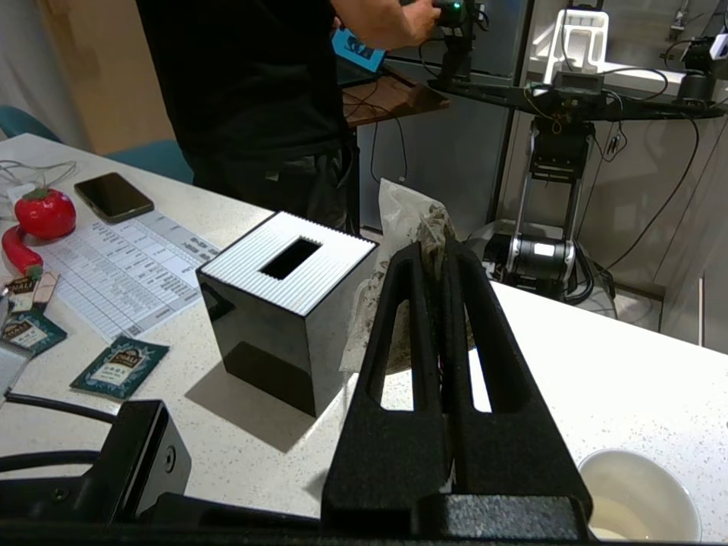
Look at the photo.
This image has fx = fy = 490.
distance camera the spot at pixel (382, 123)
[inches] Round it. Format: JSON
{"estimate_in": 70}
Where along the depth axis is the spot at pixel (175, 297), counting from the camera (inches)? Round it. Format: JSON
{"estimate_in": 27}
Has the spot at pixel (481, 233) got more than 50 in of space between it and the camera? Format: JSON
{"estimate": true}
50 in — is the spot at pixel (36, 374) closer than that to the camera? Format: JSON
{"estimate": true}
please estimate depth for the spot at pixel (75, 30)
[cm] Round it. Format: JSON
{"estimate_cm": 182}
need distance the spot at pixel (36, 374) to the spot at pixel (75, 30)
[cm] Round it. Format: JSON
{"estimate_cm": 174}
